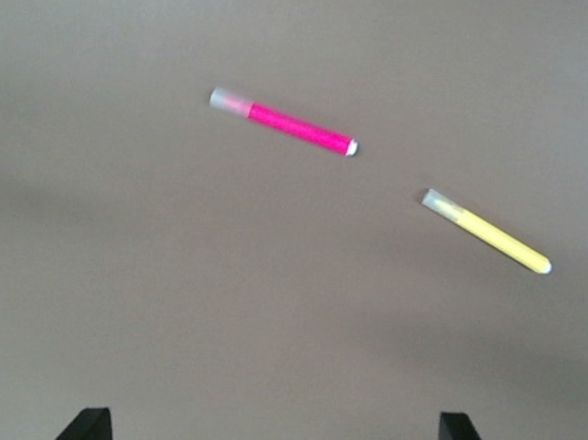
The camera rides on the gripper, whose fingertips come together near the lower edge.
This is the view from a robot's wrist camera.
How far forward, along the gripper's axis, is the magenta pen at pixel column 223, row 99 from the tips of the jaws? [centimetres] 33.9 cm
Left of the end effector or right of it, where's the magenta pen? left
